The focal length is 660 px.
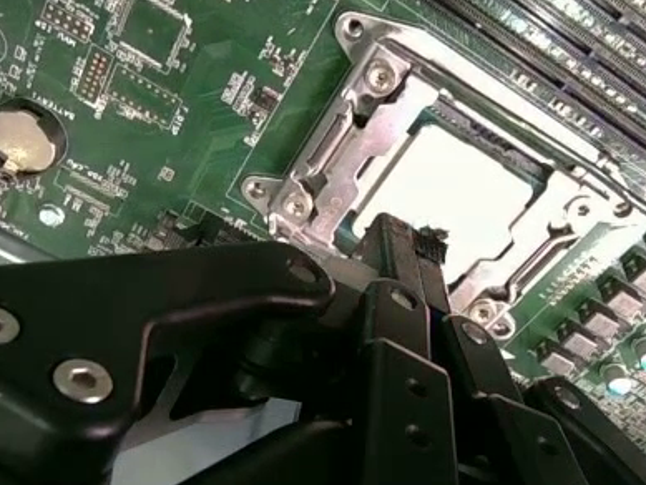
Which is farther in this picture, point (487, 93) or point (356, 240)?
point (356, 240)

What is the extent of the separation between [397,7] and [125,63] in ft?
0.251

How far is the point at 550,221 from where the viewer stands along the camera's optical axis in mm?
193

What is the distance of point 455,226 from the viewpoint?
0.193 meters

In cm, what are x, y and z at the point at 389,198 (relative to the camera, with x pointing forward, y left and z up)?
(19.1, -1.9, 1.3)

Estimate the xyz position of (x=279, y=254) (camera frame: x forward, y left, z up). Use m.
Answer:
(0.115, 0.007, -0.002)

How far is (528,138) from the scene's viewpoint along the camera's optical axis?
0.183 meters

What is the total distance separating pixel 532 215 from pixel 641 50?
0.051m

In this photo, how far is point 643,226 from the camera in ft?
0.637

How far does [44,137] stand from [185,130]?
0.134 ft

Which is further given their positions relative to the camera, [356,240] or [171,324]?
[356,240]

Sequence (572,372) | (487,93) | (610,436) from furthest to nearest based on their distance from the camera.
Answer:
(572,372) → (487,93) → (610,436)

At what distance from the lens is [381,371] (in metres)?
0.092

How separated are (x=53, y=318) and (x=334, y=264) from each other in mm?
63

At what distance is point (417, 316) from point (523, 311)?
0.109 m

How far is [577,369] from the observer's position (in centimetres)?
22.5

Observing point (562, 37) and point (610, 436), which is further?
point (562, 37)

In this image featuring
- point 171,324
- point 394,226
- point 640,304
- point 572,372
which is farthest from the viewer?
point 572,372

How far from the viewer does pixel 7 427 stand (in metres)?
0.067

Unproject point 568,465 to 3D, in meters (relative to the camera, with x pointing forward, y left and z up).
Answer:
(0.089, -0.035, -0.031)

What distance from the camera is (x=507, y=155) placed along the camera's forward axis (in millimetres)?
184

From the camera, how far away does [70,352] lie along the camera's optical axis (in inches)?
2.95

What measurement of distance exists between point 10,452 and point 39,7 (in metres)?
0.149
